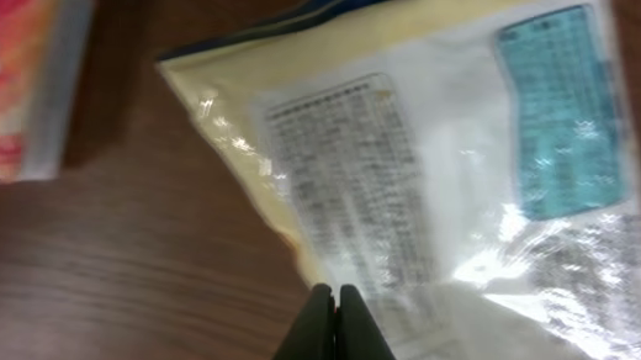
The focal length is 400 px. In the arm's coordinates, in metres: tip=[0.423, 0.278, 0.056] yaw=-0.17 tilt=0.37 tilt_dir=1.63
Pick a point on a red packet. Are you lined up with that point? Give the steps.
Red packet: at (17, 14)
Where the gripper would land: (346, 243)
Error right in the picture ≈ -0.109 m
Error up in the picture ≈ 0.080 m
Picture right, in the arm's axes = (cos(yaw), sin(yaw)) = (cos(-0.17), sin(-0.17)) = (0.986, -0.169)
Picture up, in the arm's axes = (-sin(yaw), cos(yaw)) = (0.169, 0.986)
Move = error right · picture right + error up · picture up = -0.109 · (0.986, -0.169) + 0.080 · (0.169, 0.986) = (-0.094, 0.097) m
Goal = tip + move = (0.423, 0.278) + (-0.094, 0.097) = (0.329, 0.375) m
Length of the move = √((-0.094)² + 0.097²) = 0.135 m
Lined up (within 0.02 m)? 0.135 ≥ 0.02, so no
